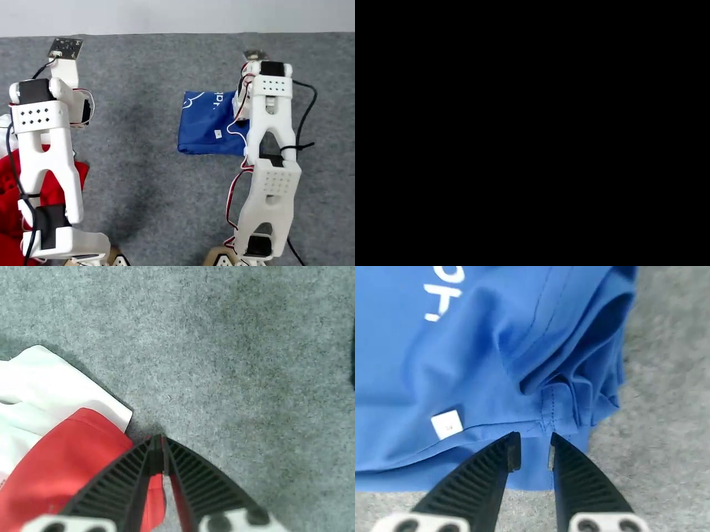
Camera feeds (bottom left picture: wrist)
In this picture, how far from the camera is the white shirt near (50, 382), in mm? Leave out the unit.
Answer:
227
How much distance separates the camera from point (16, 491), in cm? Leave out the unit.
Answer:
17.1
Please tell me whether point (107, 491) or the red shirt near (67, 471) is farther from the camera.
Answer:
red shirt near (67, 471)
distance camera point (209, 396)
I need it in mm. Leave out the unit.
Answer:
247
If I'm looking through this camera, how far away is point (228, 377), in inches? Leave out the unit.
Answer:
9.6
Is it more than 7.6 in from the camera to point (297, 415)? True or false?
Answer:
True.
